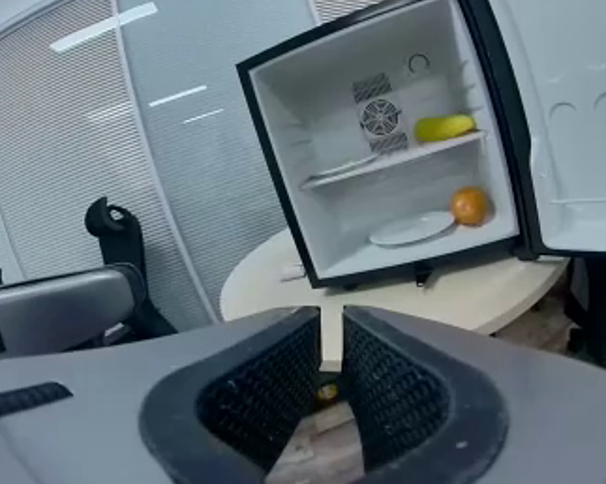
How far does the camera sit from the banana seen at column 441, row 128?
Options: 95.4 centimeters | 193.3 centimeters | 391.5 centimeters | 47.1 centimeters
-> 47.1 centimeters
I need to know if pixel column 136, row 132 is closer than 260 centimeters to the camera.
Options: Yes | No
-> Yes
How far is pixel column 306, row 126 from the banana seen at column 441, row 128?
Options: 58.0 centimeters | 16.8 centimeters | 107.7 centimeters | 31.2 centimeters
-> 31.2 centimeters
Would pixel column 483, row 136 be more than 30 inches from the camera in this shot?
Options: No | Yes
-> No
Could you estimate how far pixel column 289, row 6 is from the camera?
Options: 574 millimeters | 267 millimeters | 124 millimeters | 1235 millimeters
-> 1235 millimeters
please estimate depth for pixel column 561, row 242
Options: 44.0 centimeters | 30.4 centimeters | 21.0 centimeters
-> 30.4 centimeters
